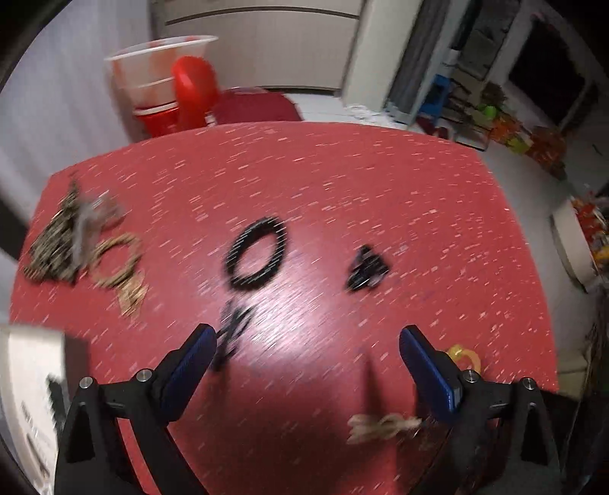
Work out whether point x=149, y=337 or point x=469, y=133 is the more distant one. Point x=469, y=133 is deeper.
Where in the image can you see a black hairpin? x=232, y=331
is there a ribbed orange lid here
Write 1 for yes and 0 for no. 0
